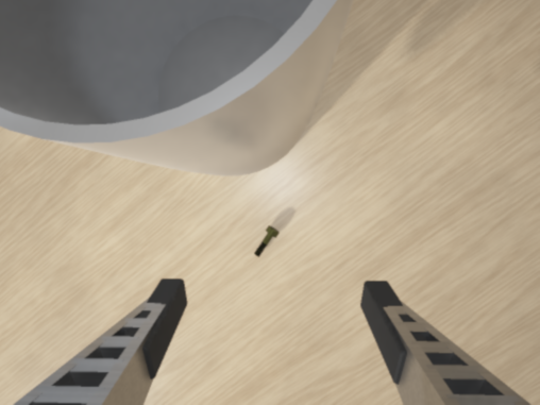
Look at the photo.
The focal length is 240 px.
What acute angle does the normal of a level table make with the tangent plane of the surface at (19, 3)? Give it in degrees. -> 0 deg
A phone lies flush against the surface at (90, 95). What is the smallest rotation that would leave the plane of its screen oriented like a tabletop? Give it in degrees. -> 89 deg
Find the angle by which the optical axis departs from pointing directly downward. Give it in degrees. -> 5 deg
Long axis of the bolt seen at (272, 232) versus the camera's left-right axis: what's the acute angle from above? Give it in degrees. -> 56 deg
